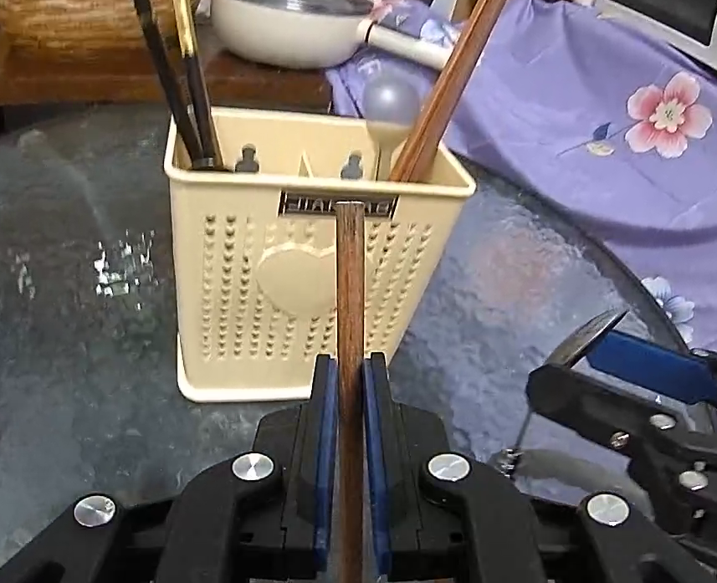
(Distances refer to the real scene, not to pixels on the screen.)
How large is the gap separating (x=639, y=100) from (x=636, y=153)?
0.112 m

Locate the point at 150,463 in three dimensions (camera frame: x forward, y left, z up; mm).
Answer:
(259, 115, -98)

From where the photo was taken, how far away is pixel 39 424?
0.833 feet

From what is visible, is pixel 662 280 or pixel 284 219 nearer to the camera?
pixel 284 219

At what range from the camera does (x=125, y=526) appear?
2.70 inches

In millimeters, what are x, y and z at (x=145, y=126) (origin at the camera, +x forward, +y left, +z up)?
(547, 253, 190)

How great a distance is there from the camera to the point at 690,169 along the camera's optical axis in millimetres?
666

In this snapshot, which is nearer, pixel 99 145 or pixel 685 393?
pixel 685 393

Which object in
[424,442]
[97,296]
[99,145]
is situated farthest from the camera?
[99,145]

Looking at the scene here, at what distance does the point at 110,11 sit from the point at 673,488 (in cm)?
79.9

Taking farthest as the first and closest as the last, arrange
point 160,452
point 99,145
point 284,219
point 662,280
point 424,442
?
point 662,280, point 99,145, point 160,452, point 284,219, point 424,442

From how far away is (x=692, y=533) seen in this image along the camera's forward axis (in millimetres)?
93

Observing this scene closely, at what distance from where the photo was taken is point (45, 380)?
0.907ft

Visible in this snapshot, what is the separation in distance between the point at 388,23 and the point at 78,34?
52.4 cm

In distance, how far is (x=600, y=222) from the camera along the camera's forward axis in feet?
2.318

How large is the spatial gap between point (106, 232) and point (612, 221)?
2.188ft

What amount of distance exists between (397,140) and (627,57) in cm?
77.3

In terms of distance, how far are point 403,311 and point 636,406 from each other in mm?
167

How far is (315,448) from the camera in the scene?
0.292 ft

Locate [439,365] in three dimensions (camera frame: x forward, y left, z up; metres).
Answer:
(0.368, -0.059, -0.055)

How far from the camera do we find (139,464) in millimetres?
257

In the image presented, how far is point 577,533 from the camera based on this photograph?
0.069 m

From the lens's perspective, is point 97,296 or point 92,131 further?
point 92,131
